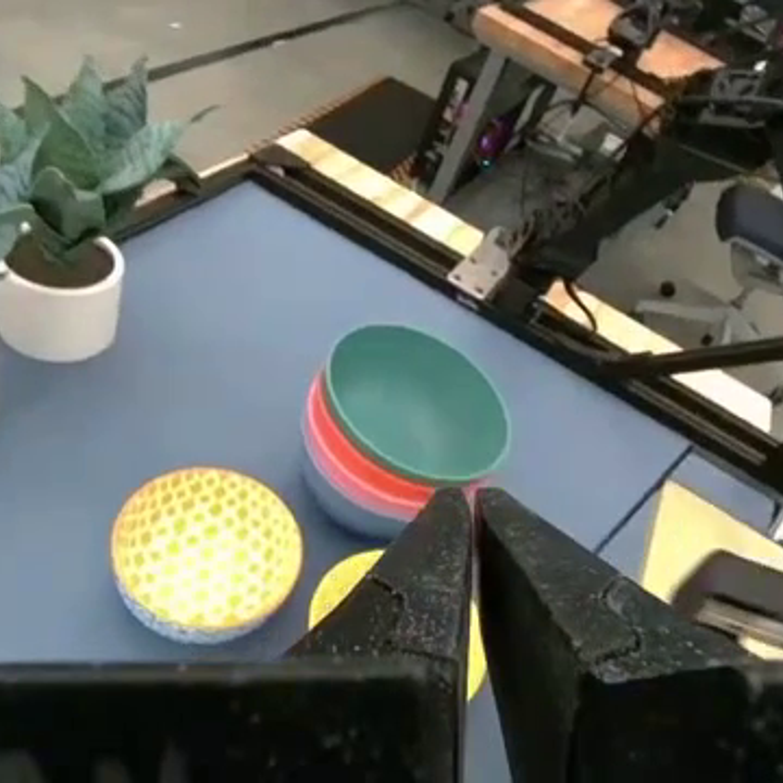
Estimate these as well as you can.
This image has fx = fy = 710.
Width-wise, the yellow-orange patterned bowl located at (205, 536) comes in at 12 cm.
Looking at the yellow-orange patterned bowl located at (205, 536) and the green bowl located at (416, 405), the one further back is the green bowl.
